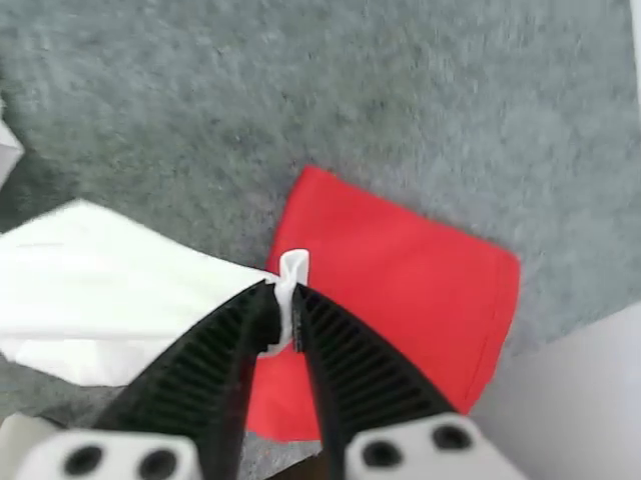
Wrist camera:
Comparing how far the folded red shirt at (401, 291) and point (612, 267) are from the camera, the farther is point (612, 267).
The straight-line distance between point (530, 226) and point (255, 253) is 19.1 cm.
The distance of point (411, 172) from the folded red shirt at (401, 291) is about 7.4 cm.
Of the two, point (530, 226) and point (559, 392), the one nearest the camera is point (530, 226).
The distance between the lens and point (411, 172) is 28.1 cm.
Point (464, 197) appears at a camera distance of 29.6 cm.
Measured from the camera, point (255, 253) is 25.4 cm away.
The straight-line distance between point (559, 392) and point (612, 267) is 35.5 cm.
